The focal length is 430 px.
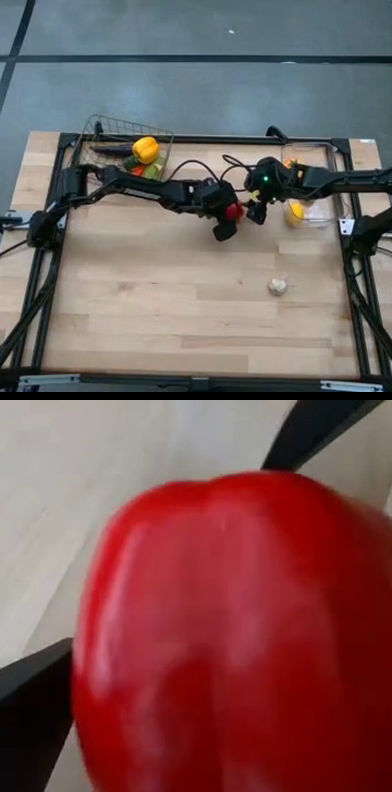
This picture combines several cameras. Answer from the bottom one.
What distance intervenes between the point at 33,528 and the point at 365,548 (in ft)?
0.39

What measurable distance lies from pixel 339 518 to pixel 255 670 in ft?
0.10

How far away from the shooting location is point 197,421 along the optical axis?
6.50 inches

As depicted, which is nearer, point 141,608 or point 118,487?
point 141,608

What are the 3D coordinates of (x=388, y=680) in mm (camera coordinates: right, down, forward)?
(31, 14, 70)

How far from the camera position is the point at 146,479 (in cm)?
15.7

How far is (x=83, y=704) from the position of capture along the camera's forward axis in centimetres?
7.7

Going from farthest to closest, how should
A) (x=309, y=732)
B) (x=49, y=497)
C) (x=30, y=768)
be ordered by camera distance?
(x=49, y=497) → (x=30, y=768) → (x=309, y=732)

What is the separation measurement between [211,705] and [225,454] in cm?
11.7

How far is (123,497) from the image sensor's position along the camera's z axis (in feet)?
0.51

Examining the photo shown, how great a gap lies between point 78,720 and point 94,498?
9.7 centimetres

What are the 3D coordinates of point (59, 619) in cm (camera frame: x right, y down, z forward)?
(-4.5, 0.8, 14.2)

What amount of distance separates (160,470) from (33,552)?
55mm

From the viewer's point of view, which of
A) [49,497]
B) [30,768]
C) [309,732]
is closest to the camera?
[309,732]

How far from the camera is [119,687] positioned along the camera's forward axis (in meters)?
0.07

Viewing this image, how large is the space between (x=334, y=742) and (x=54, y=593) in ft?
0.35

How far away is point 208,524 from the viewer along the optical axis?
0.248 feet

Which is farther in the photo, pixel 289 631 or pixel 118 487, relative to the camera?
pixel 118 487

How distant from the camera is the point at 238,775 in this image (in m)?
0.07

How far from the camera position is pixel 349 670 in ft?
0.22

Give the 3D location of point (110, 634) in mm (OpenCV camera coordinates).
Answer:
(-15, 7, 73)

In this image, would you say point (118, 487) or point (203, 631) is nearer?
point (203, 631)

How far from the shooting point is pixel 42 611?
142mm
